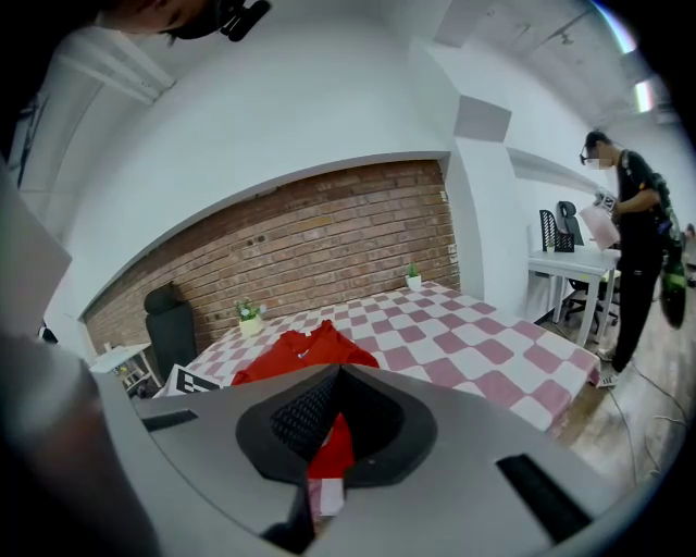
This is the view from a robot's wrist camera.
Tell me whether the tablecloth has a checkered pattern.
Yes, it is checkered.

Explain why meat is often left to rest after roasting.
Resting lets the juices settle back into the meat so it stays moist when sliced.

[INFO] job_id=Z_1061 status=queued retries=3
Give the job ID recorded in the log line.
Z_1061

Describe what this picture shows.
A fisheye view from a gripper shows a red garment on a checkered table in front of a brick wall, with a person in dark clothes standing at a white desk on the right.

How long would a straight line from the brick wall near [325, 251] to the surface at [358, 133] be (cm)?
60.3 centimeters

